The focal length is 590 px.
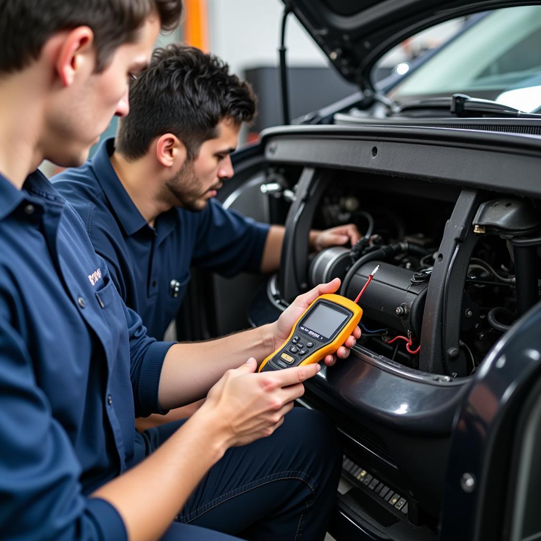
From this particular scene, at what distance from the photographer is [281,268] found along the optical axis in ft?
4.55

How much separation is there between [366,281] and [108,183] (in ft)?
2.02

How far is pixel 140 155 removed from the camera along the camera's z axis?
134cm

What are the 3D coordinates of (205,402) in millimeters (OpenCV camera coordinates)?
(-94, 192, 848)

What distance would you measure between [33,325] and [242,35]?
14.3 feet

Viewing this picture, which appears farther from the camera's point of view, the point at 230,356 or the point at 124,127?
the point at 124,127

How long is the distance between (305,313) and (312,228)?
611 mm

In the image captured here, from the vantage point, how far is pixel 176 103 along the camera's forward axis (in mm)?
1325

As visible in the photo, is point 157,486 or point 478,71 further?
point 478,71

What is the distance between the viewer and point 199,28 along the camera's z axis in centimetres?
441

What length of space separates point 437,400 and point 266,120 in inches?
110

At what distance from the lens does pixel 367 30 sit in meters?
1.58

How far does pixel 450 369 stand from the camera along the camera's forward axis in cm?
92

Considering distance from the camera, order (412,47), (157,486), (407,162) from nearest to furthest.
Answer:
(157,486) → (407,162) → (412,47)

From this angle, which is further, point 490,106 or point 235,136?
point 235,136

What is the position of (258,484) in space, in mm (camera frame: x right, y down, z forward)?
(-22, 384, 1051)

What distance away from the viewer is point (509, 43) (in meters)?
1.59

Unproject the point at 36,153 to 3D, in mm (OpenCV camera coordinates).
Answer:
(-305, -153, 765)

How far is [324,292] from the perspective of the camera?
1070mm

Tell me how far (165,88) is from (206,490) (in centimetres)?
87

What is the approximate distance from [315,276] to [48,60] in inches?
29.6

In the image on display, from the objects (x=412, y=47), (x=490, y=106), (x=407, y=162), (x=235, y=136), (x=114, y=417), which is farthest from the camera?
(x=412, y=47)

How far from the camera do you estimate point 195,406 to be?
4.65 ft
